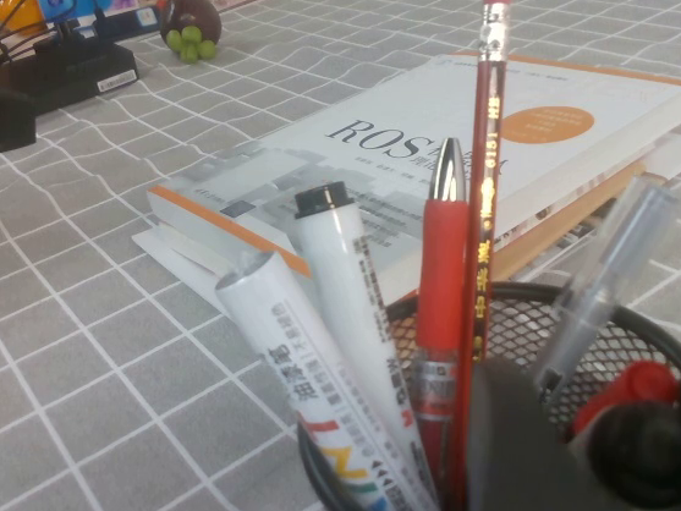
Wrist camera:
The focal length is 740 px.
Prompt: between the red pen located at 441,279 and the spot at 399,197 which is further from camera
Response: spot at 399,197

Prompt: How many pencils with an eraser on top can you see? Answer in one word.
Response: One

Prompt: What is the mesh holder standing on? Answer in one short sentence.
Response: The mesh holder is on a grey cloth with a white grid pattern.

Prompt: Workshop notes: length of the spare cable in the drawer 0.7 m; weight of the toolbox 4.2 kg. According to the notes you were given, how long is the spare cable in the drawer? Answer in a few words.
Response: 0.7 m

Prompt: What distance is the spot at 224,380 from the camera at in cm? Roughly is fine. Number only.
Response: 33

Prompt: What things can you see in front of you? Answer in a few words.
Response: Pens, markers, a pencil, mesh holder, books, tablecloth

